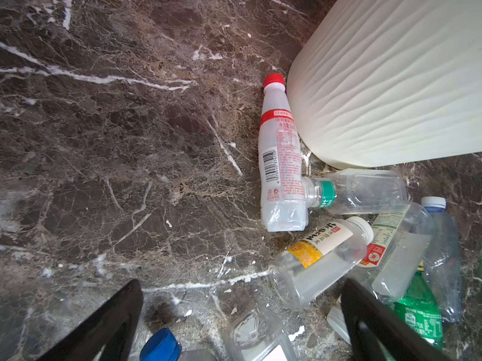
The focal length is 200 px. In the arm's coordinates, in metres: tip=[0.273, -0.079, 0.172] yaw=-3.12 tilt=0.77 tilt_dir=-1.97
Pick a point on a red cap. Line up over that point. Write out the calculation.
Red cap: pixel (273, 79)
Going straight down, the gripper lands at: (191, 249)
Error right in the image ≈ 0.099 m
Error up in the image ≈ 0.215 m
Image right, in the arm's axes = (cos(yaw), sin(yaw)) = (cos(-3.12), sin(-3.12)) = (-1.000, -0.022)
Image up, in the arm's axes = (-sin(yaw), cos(yaw)) = (0.022, -1.000)
Move = error right × image right + error up × image up = 0.099 × (-1.000, -0.022) + 0.215 × (0.022, -1.000) = (-0.094, -0.217) m
Target = tip + move = (0.273, -0.079) + (-0.094, -0.217) = (0.179, -0.296) m
Distance to move = √((-0.094)² + (-0.217)²) = 0.236 m
Lined up before the move (within 0.02 m)? 0.236 ≥ 0.02, so no
